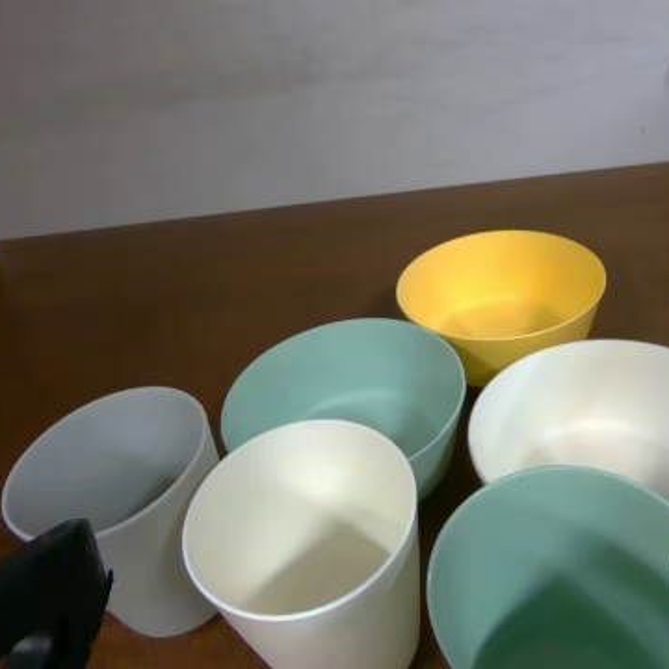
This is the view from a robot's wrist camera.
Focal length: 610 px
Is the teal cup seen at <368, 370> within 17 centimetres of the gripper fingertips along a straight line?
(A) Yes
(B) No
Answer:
B
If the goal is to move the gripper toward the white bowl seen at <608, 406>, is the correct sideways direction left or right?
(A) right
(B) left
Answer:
A
